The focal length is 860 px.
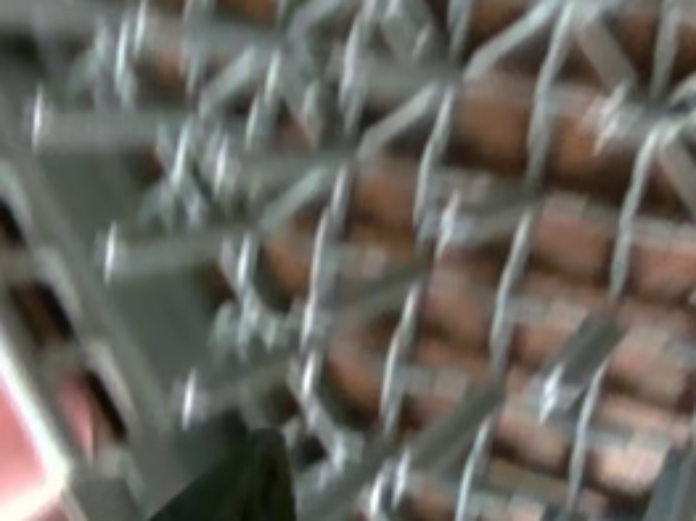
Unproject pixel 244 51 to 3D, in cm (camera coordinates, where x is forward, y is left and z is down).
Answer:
(34.9, 4.0, -8.4)

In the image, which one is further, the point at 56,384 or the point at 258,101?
the point at 258,101

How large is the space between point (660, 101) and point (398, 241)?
0.116 m

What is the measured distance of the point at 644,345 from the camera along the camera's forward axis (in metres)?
0.299

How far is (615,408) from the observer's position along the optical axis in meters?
0.310

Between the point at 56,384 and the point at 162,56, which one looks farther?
the point at 162,56

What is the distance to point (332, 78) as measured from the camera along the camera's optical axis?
335 mm

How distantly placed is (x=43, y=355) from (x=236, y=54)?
0.439ft

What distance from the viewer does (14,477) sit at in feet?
1.268

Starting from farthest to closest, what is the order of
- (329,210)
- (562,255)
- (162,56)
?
1. (162,56)
2. (329,210)
3. (562,255)

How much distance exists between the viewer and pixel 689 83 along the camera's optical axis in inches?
10.59

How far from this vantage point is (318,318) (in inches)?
14.06

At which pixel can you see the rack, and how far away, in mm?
(575, 109), 292 mm

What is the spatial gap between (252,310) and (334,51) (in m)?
0.112

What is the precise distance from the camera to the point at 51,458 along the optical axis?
30.9cm

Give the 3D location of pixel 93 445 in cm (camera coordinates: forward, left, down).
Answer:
(32.1, 8.5, 6.3)

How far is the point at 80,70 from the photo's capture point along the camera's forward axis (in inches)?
15.52

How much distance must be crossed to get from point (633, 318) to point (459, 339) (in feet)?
0.229
